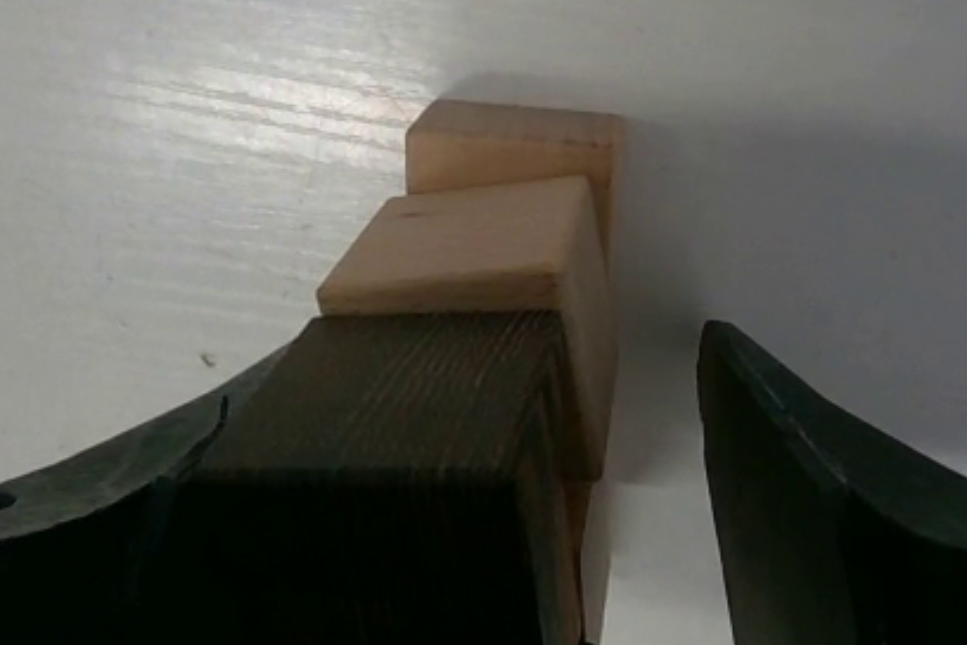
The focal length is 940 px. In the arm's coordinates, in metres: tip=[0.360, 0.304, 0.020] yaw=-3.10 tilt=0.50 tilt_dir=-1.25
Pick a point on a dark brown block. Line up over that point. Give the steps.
Dark brown block: at (413, 446)
Where the gripper would land: (528, 343)
Gap right in the picture ≈ 0.003 m
Gap up in the picture ≈ 0.027 m, after correcting for the viewing angle (in raw pixels, the point is below the landing spot)
Picture right, in the arm's axes = (cos(yaw), sin(yaw)) = (cos(-3.10), sin(-3.10)) = (-0.999, -0.042)
Picture up, in the arm's axes = (-sin(yaw), cos(yaw)) = (0.042, -0.999)
Move = gap right * picture right + gap up * picture up = 0.003 * (-0.999, -0.042) + 0.027 * (0.042, -0.999) = (-0.002, -0.027) m
New position = tip + move = (0.360, 0.304) + (-0.002, -0.027) = (0.358, 0.277) m
Length of the move = sqrt((-0.002)^2 + (-0.027)^2) = 0.027 m
Already lined up (within 0.02 m)? 0.027 >= 0.02, so no
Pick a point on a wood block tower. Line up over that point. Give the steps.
Wood block tower: at (472, 257)
Where the gripper would land: (528, 343)
Gap right in the picture ≈ 0.000 m
Gap up in the picture ≈ 0.030 m
Picture right, in the arm's axes = (cos(yaw), sin(yaw)) = (cos(-3.10), sin(-3.10)) = (-0.999, -0.042)
Picture up, in the arm's axes = (-sin(yaw), cos(yaw)) = (0.042, -0.999)
Move = gap right * picture right + gap up * picture up = 0.000 * (-0.999, -0.042) + 0.030 * (0.042, -0.999) = (0.001, -0.030) m
New position = tip + move = (0.360, 0.304) + (0.001, -0.030) = (0.361, 0.274) m
Length of the move = sqrt(0.001^2 + (-0.030)^2) = 0.030 m
Already lined up (within 0.02 m)? 0.030 >= 0.02, so no
